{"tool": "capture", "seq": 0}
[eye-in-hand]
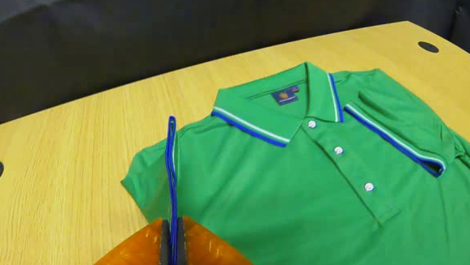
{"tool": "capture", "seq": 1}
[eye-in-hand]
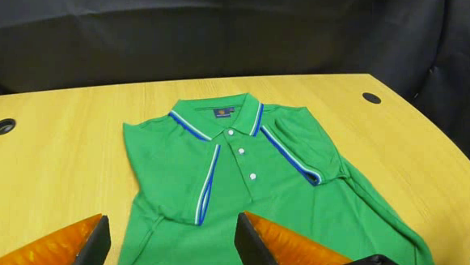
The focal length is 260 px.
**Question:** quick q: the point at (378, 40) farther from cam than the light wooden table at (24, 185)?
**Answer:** Yes

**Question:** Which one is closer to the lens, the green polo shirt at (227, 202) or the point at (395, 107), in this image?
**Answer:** The green polo shirt at (227, 202)

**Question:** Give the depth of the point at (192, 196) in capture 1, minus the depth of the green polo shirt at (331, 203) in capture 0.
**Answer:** 0.093 meters

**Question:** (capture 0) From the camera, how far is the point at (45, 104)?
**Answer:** 0.351 meters

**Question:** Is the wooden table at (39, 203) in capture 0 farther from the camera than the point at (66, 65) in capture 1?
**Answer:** No

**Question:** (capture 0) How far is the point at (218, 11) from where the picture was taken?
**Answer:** 0.364 meters

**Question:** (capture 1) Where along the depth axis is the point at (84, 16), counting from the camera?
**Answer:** 0.392 meters

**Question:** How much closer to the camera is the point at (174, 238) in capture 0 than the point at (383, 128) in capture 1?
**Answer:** 0.378 meters

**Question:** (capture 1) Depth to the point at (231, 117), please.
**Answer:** 0.453 meters

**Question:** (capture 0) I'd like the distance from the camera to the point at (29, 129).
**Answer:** 0.303 meters

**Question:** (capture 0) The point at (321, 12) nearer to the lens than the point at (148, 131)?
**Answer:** No

